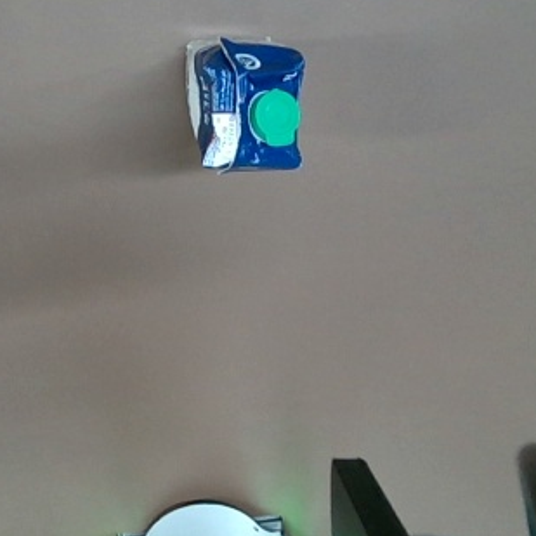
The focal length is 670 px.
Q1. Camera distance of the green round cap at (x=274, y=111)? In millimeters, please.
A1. around 420 millimeters

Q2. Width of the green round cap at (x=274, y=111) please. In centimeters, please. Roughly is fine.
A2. around 3 centimeters

